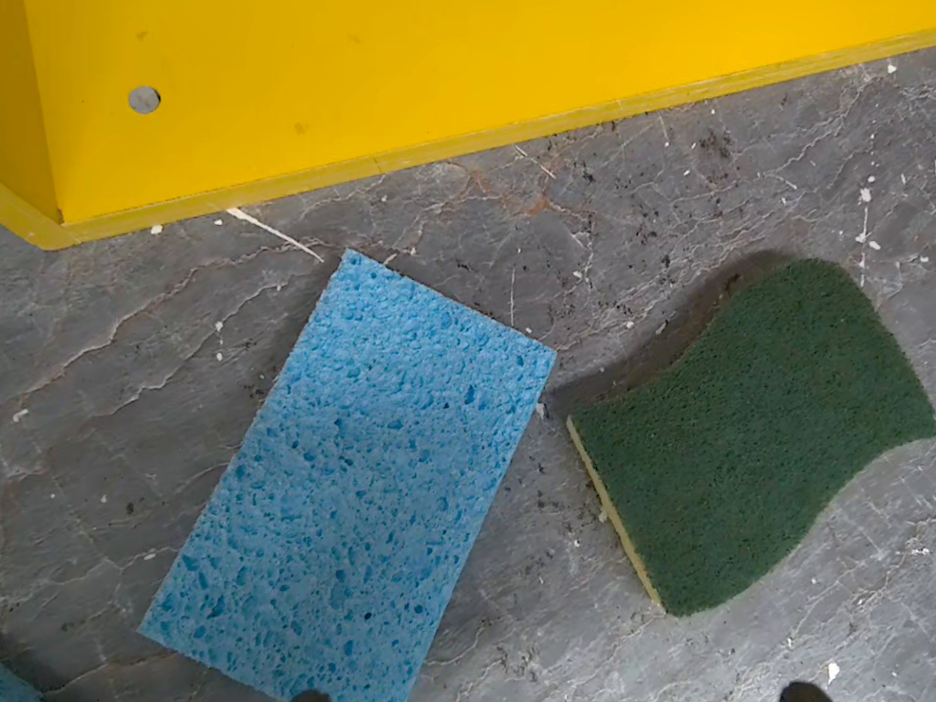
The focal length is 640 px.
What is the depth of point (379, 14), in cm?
23.3
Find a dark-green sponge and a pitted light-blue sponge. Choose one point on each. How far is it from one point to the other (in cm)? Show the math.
Dark-green sponge: at (751, 430), depth ≈ 20.3 cm
Pitted light-blue sponge: at (352, 491), depth ≈ 19.2 cm
Offset in the image plane ≈ 12.4 cm
Depth offset = 20.3 - 19.2 = 1.1 cm
Distance = √(offset in the image plane² + depth offset²) = √(12.4² + 1.1²) = 12.4 cm
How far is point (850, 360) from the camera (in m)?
0.213
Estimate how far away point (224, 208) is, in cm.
22.1
